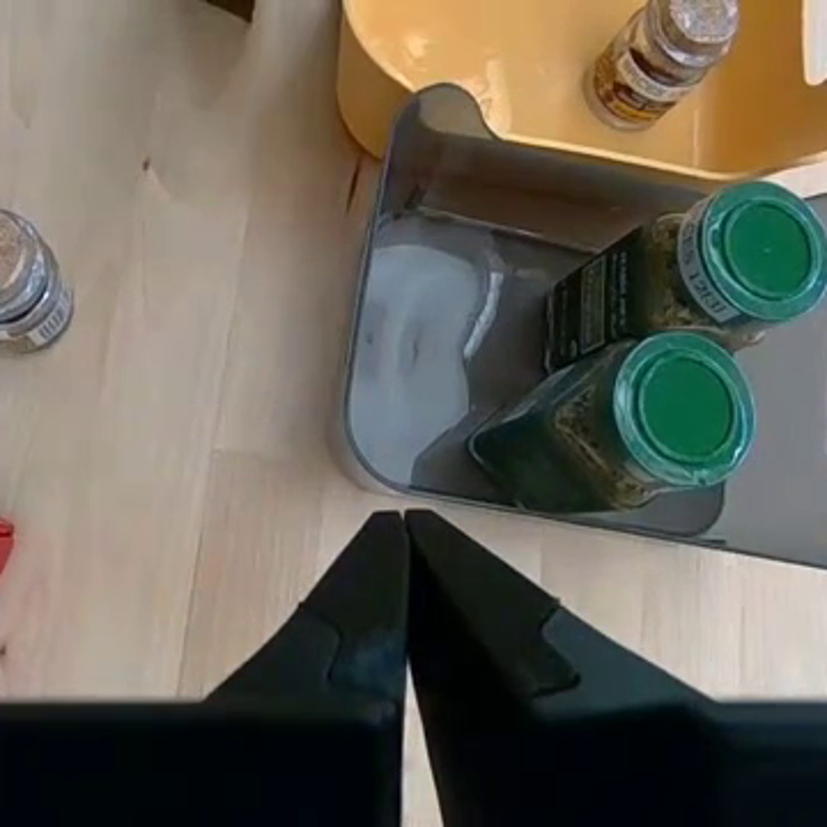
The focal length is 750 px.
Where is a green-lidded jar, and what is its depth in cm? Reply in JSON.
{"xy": [628, 428], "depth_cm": 21.0}
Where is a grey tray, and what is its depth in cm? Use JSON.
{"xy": [501, 210], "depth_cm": 32.2}
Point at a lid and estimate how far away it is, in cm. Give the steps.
Location: (685, 400)
Opposite edges: (684, 334), (684, 485)
Apparent span = 485 - 334 = 151 px
Physical span: about 4.4 cm
Distance = focal length * physical span / apparent span = 750 * 4.4 / 151 = 21.9 cm
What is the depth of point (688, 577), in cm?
32.7
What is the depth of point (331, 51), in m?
0.34
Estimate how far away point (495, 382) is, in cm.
32.5
